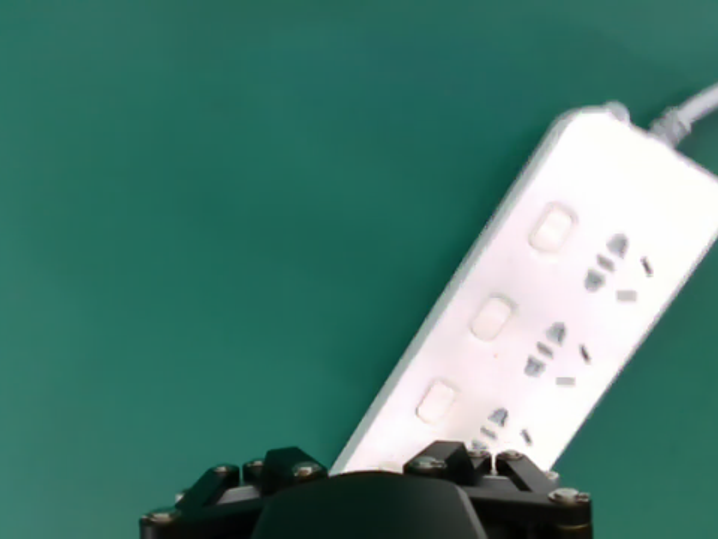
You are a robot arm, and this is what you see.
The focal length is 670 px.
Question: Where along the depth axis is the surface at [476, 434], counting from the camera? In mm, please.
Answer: Depth: 269 mm.

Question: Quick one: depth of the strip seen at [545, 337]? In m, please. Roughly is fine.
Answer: That's 0.26 m.

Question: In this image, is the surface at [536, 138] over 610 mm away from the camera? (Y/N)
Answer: N

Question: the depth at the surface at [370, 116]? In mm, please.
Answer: 278 mm from the camera.

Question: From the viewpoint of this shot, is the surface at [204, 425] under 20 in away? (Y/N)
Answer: Y

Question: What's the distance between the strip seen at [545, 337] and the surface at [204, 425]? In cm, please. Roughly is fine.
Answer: Approximately 15 cm.

